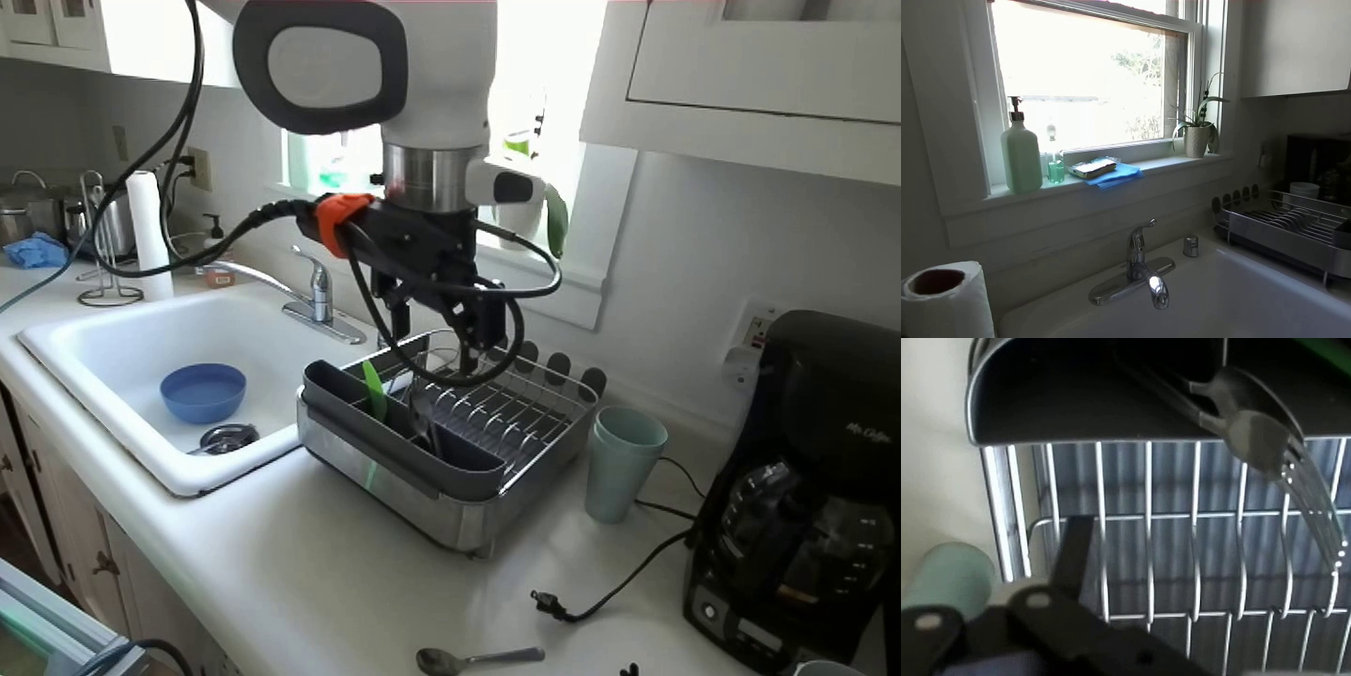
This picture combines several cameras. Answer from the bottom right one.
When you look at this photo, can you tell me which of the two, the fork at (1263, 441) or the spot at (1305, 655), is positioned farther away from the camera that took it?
Looks like the spot at (1305, 655).
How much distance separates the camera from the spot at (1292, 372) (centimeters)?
Approximately 28.4 cm.
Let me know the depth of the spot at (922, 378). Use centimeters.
39.9 cm from the camera.
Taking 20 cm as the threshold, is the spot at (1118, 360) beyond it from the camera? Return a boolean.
True
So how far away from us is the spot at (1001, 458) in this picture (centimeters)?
It's 31.3 cm away.
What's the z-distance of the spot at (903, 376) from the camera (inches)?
15.7 in.
